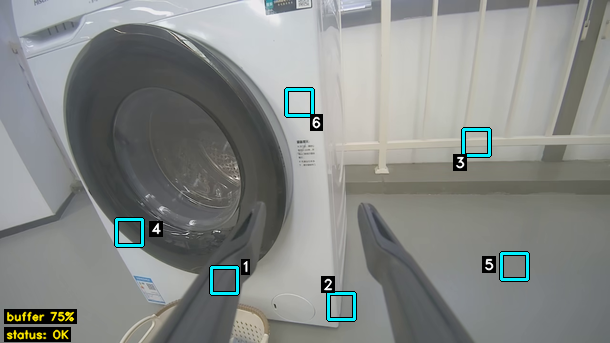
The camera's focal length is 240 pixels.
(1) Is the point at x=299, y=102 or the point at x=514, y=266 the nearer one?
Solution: the point at x=299, y=102
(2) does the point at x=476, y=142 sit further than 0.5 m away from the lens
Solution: yep
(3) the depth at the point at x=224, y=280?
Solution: about 0.070 m
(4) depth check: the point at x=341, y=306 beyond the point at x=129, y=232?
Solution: yep
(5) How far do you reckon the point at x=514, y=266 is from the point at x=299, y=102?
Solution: about 0.834 m
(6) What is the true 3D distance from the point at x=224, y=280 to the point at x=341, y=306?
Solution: about 0.668 m
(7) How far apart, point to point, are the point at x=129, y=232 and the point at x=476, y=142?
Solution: about 1.435 m
